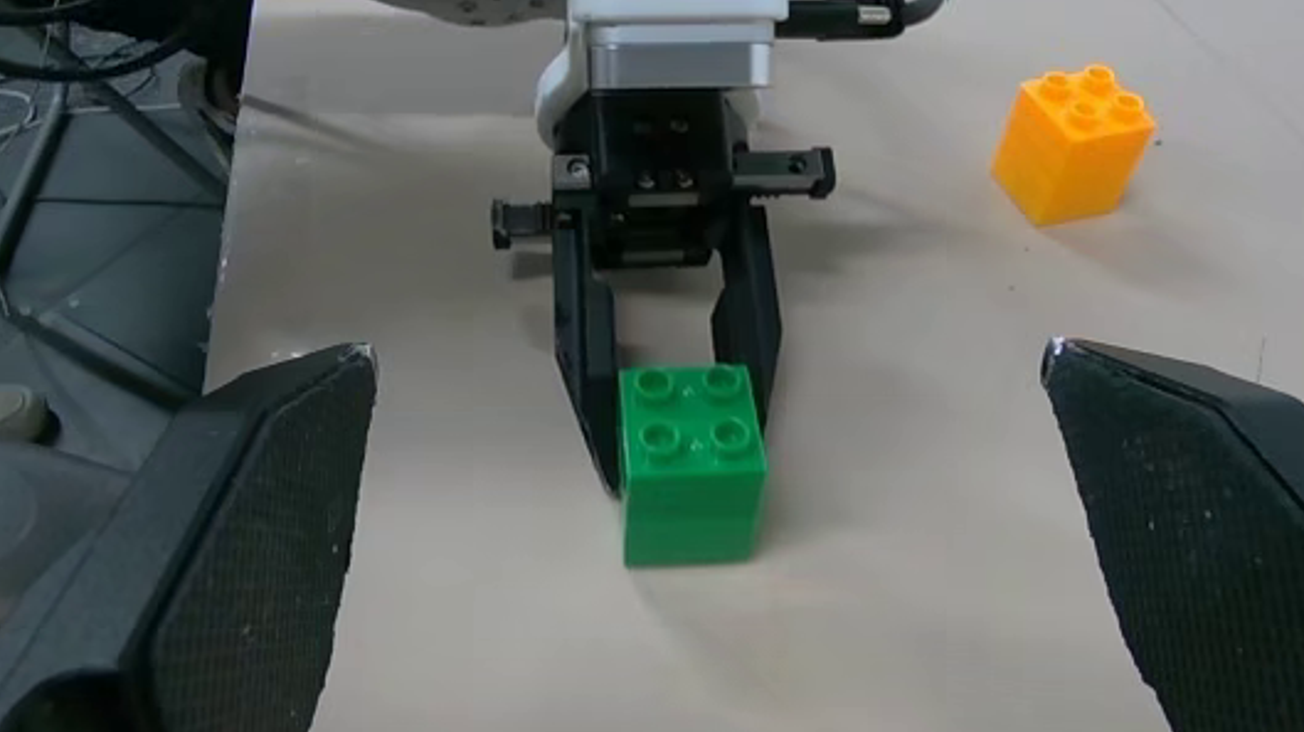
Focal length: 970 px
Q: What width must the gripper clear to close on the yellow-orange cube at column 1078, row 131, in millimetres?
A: 41 mm
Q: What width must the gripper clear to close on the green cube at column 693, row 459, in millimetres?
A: 31 mm
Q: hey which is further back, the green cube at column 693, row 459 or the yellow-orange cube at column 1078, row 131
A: the yellow-orange cube
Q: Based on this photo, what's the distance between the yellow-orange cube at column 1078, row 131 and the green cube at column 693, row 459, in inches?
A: 6.7 in
